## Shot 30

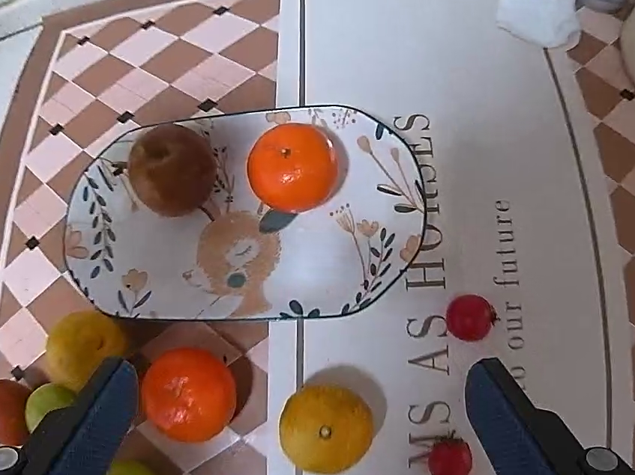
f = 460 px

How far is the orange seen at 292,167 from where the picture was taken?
298 mm from the camera.
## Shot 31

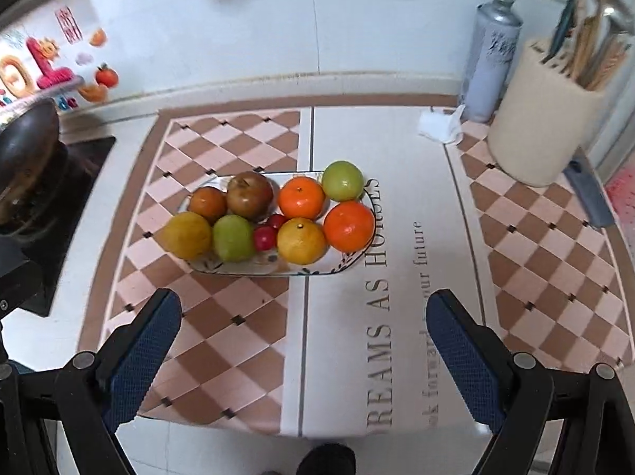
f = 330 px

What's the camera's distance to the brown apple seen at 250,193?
Estimated at 415 mm.
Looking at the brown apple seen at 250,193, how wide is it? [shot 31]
Around 62 mm, I'd say.
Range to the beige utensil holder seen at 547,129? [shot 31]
359 mm.
